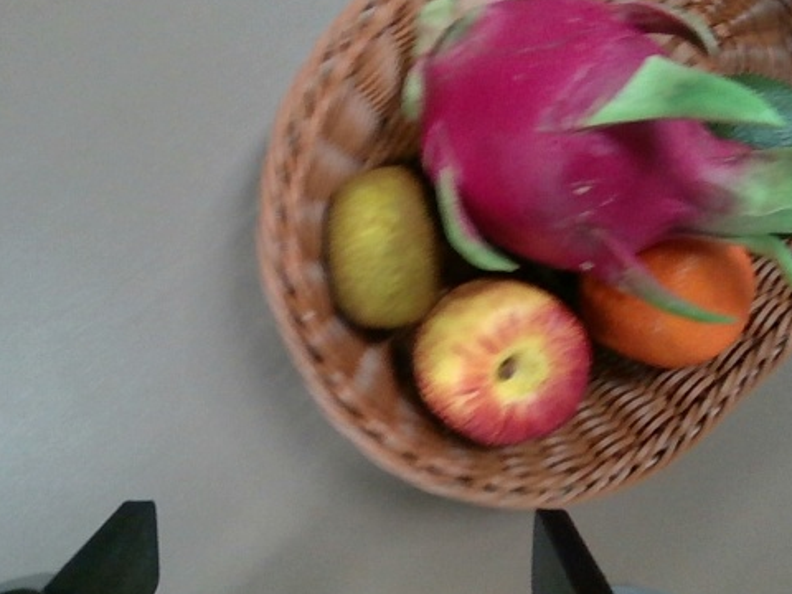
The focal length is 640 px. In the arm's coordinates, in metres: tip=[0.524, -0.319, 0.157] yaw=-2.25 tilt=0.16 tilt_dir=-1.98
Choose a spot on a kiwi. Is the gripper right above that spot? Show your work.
Kiwi: pixel (383, 249)
Spot straight below the gripper: (316, 410)
Gap right in the picture ≈ 0.025 m
Gap up in the picture ≈ 0.078 m
Picture right, in the arm's axes = (cos(yaw), sin(yaw)) = (cos(-2.25), sin(-2.25)) = (-0.628, -0.778)
Picture up, in the arm's axes = (-sin(yaw), cos(yaw)) = (0.778, -0.628)
Move = gap right × picture right + gap up × picture up = 0.025 × (-0.628, -0.778) + 0.078 × (0.778, -0.628) = (0.045, -0.068) m
Goal = tip + move = (0.524, -0.319) + (0.045, -0.068) = (0.569, -0.387) m
Length of the move = √(0.045² + (-0.068)²) = 0.082 m
Lined up (within 0.02 m)? 0.082 ≥ 0.02, so no
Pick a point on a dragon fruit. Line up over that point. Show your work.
Dragon fruit: pixel (563, 147)
Spot straight below the gripper: (316, 410)
Gap right in the picture ≈ 0.083 m
Gap up in the picture ≈ 0.111 m
Picture right, in the arm's axes = (cos(yaw), sin(yaw)) = (cos(-2.25), sin(-2.25)) = (-0.628, -0.778)
Picture up, in the arm's axes = (-sin(yaw), cos(yaw)) = (0.778, -0.628)
Move = gap right × picture right + gap up × picture up = 0.083 × (-0.628, -0.778) + 0.111 × (0.778, -0.628) = (0.034, -0.134) m
Goal = tip + move = (0.524, -0.319) + (0.034, -0.134) = (0.558, -0.453) m
Length of the move = √(0.034² + (-0.134)²) = 0.138 m
Lined up before moving (within 0.02 m)? 0.138 ≥ 0.02, so no
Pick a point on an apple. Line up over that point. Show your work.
Apple: pixel (499, 363)
Spot straight below the gripper: (316, 410)
Gap right in the picture ≈ 0.071 m
Gap up in the picture ≈ 0.032 m
Picture right, in the arm's axes = (cos(yaw), sin(yaw)) = (cos(-2.25), sin(-2.25)) = (-0.628, -0.778)
Picture up, in the arm's axes = (-sin(yaw), cos(yaw)) = (0.778, -0.628)
Move = gap right × picture right + gap up × picture up = 0.071 × (-0.628, -0.778) + 0.032 × (0.778, -0.628) = (-0.020, -0.075) m
Goal = tip + move = (0.524, -0.319) + (-0.020, -0.075) = (0.504, -0.394) m
Length of the move = √((-0.020)² + (-0.075)²) = 0.078 m
Lined up before moving (within 0.02 m)? 0.078 ≥ 0.02, so no
